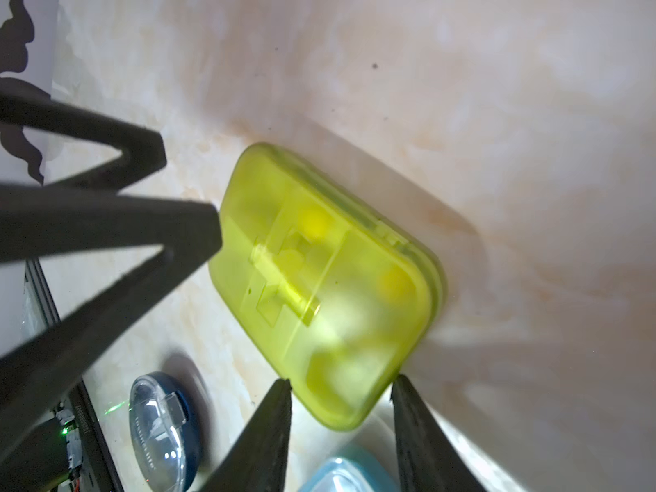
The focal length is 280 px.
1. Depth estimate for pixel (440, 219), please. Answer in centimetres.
It's roughly 9.1 cm from the lens.
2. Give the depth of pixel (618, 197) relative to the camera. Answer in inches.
About 2.6 in from the camera.
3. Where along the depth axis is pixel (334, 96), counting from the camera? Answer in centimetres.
About 11.1 cm from the camera.
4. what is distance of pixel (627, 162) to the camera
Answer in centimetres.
Its depth is about 6.3 cm.
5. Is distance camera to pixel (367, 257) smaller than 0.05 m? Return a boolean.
False
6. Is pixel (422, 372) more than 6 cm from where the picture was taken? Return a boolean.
True
